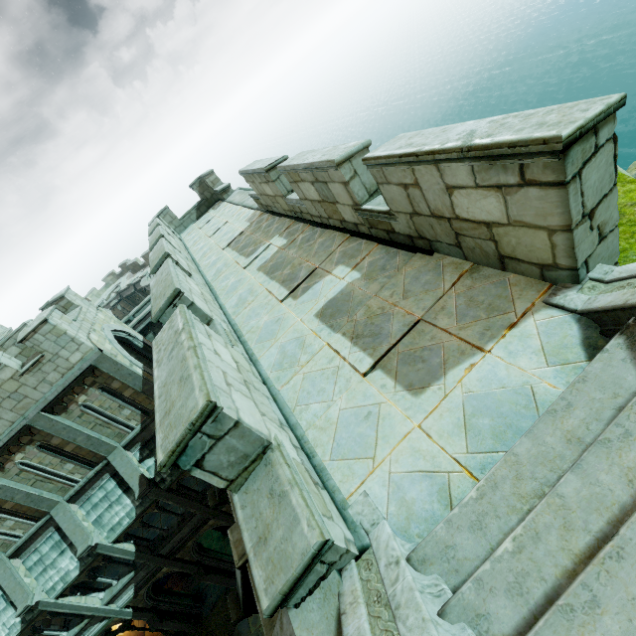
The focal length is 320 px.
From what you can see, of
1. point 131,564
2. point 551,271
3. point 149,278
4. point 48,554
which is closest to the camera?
point 551,271

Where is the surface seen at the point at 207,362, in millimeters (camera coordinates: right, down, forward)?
(-1047, 418, 3004)

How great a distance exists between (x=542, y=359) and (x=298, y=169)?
4735mm

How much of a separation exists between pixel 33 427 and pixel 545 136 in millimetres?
17146

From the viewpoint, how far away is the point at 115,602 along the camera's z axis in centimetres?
1552

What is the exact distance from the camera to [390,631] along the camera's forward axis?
1686mm

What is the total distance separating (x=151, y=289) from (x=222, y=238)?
5358mm

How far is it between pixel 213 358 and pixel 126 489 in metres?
15.1

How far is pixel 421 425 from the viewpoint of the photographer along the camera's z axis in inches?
109

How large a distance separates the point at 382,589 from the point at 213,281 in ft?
25.2

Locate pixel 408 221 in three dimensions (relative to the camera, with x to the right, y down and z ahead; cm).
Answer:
(115, -123, 404)

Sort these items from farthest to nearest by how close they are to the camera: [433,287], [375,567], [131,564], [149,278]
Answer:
[149,278] → [131,564] → [433,287] → [375,567]

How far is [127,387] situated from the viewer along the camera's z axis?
13.4 meters

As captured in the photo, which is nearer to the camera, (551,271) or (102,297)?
(551,271)

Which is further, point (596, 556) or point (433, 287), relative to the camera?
point (433, 287)

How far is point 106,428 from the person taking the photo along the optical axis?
13.7 meters

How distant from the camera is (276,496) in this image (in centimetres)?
246

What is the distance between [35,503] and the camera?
43.3 ft

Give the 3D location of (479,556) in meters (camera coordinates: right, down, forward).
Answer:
(0.94, 1.40, 1.86)

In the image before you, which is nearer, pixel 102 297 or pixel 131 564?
pixel 131 564

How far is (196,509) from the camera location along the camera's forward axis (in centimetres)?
1541

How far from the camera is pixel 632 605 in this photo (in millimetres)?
1205

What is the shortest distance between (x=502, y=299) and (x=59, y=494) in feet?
60.8
